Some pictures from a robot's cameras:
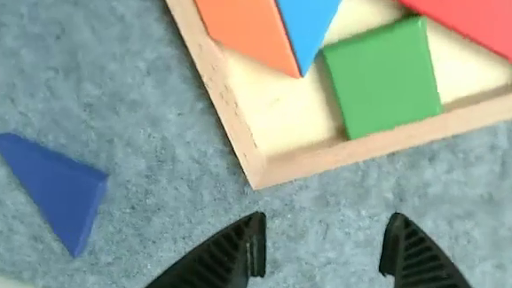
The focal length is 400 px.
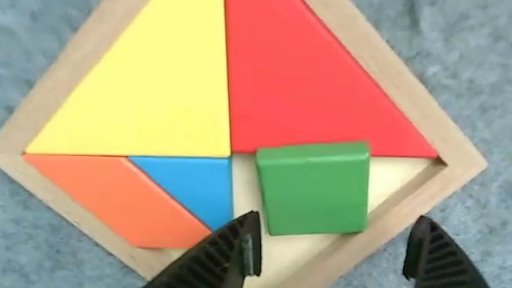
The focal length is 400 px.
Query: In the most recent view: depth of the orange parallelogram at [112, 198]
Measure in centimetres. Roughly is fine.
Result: 14cm
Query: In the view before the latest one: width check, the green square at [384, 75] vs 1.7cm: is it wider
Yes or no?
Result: yes
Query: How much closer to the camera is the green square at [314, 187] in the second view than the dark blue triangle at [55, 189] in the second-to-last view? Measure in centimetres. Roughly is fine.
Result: 4cm
